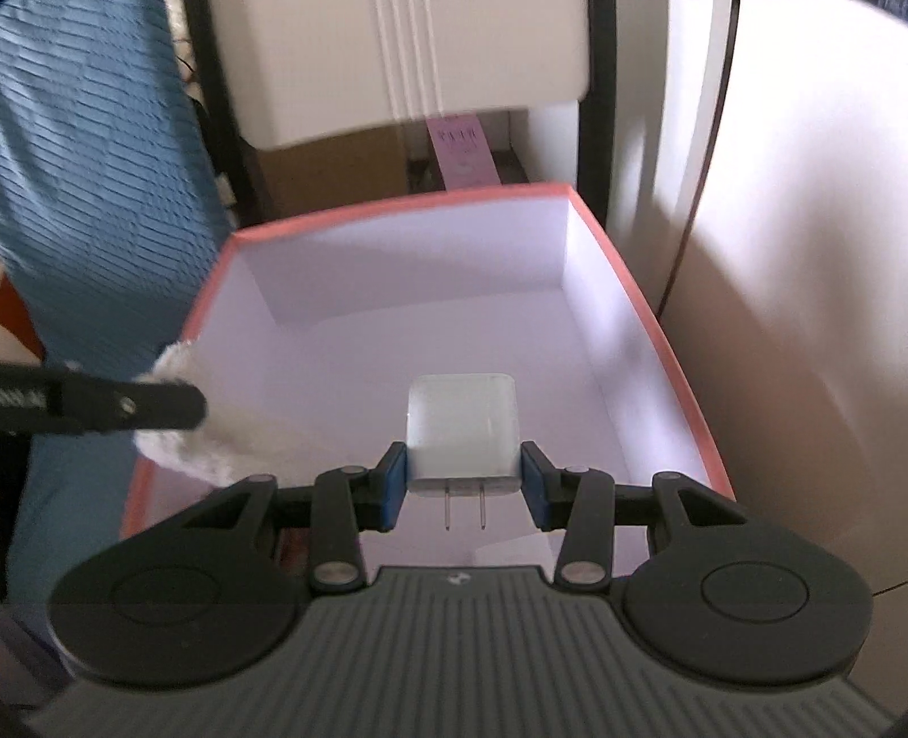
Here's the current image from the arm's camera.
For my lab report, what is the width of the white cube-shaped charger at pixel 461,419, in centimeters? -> I'd say 3.5 cm.
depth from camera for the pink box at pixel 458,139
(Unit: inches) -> Close to 42.8 in.
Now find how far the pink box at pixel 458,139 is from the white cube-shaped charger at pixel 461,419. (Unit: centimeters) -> Around 115.1 cm.
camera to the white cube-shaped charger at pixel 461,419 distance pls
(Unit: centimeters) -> 13.3 cm or so.
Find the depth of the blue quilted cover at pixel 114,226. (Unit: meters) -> Estimated at 0.302 m.
